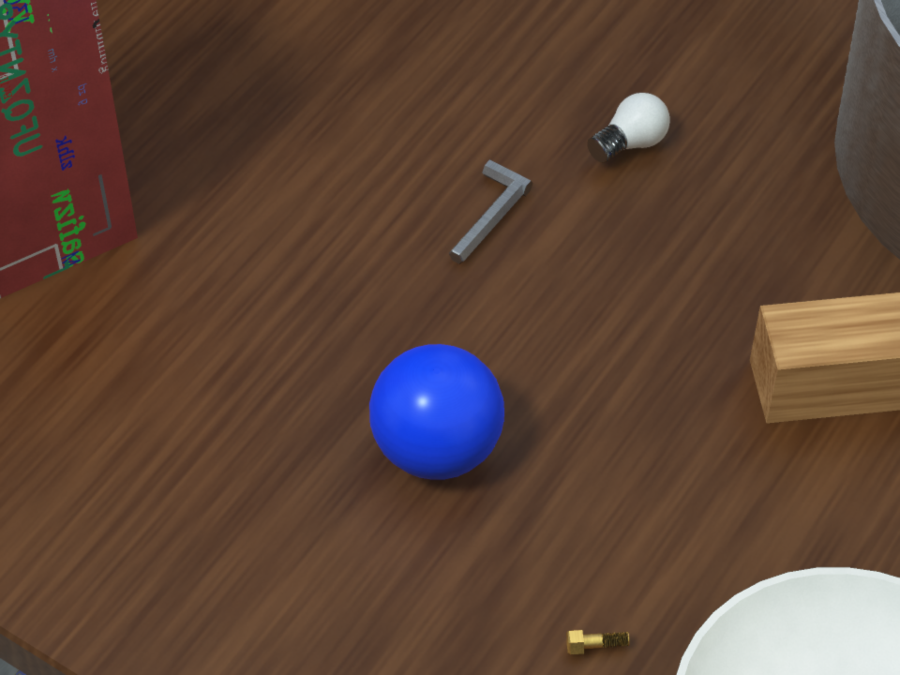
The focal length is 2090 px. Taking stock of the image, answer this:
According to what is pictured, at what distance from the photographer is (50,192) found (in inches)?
36.16

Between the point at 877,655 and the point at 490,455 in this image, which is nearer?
the point at 877,655

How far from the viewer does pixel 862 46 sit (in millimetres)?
933

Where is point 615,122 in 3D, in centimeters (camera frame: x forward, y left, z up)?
(99.2, -7.9, 10.2)

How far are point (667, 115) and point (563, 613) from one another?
0.877 ft

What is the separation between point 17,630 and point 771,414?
1.084ft

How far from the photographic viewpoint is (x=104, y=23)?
1.060 metres

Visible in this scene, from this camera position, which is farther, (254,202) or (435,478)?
(254,202)

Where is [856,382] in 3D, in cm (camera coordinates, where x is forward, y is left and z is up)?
(89.2, -17.3, -1.9)

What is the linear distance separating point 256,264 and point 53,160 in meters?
0.109

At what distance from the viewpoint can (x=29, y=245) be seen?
93.5 centimetres

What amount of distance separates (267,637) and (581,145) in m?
0.303

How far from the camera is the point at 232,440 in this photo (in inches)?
35.55

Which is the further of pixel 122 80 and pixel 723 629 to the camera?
pixel 122 80

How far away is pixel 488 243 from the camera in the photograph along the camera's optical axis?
0.972 meters

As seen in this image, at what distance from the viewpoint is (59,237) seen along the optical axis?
94.2 centimetres

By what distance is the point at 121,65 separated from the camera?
1.042 m
